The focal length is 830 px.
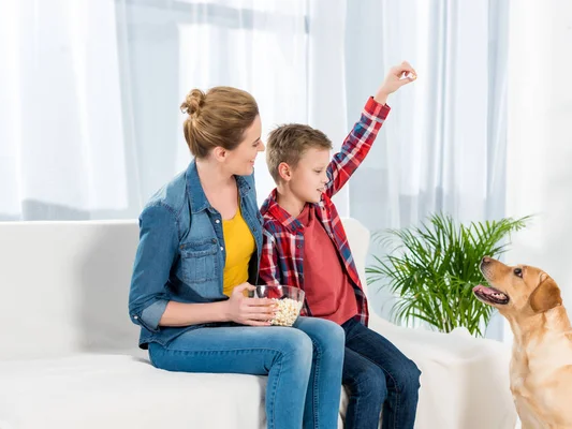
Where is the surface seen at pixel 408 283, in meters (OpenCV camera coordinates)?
(0.47, 0.27, 3.21)

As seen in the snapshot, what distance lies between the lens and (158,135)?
2896 mm

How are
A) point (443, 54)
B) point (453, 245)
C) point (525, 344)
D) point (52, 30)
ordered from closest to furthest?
1. point (525, 344)
2. point (52, 30)
3. point (453, 245)
4. point (443, 54)

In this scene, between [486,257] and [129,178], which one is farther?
[129,178]

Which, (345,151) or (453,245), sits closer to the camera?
(345,151)

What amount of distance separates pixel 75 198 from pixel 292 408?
125 cm

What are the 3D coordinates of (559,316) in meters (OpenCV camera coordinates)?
(0.67, 0.25, 2.03)

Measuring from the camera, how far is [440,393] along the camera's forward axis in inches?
87.1

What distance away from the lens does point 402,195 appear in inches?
147

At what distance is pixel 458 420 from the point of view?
2241 mm

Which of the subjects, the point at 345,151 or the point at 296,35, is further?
the point at 296,35

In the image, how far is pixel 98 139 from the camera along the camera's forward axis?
272 cm

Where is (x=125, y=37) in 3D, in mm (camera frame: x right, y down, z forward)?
(-535, -590, 2757)

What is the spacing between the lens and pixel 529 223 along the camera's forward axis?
3790 mm

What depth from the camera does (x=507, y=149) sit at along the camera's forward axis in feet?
13.0

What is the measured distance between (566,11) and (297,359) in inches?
99.2

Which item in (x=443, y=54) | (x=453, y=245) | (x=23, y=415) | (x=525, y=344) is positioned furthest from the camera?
(x=443, y=54)

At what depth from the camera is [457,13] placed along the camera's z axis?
379 centimetres

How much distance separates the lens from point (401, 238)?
3555mm

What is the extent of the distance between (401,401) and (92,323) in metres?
0.85

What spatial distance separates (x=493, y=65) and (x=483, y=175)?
54cm

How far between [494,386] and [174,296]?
3.15 ft

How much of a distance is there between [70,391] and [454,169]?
2.54m
